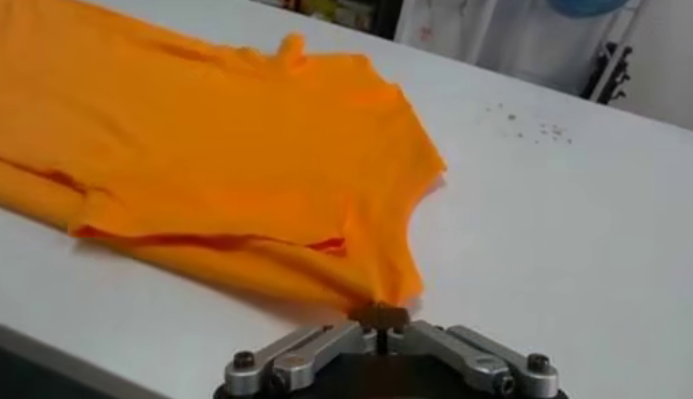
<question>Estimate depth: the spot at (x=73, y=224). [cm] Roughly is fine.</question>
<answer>I'd say 27 cm.</answer>
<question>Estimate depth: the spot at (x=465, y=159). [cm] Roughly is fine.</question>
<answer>I'd say 43 cm.</answer>
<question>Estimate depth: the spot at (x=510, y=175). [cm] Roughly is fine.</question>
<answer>I'd say 42 cm.</answer>
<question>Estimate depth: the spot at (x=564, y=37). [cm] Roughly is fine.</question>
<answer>I'd say 178 cm.</answer>
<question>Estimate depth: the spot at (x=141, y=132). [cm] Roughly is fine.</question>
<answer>I'd say 36 cm.</answer>
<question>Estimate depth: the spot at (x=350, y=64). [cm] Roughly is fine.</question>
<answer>I'd say 53 cm.</answer>
